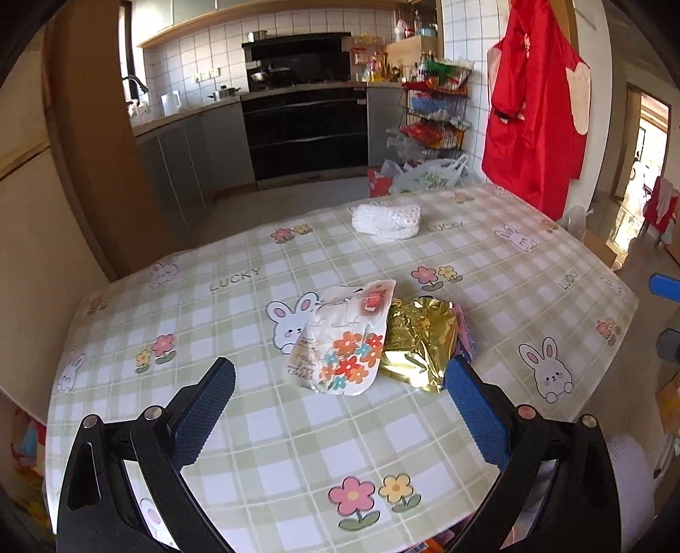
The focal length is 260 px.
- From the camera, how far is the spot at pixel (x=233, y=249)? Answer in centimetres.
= 47.9
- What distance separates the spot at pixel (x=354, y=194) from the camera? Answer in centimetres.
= 175.5
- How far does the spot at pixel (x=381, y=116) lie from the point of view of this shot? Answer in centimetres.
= 165.8
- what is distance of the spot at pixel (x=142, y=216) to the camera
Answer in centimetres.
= 68.8
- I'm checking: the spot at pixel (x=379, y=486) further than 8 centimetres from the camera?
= Yes.
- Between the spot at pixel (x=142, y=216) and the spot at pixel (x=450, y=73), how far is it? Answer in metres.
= 1.657
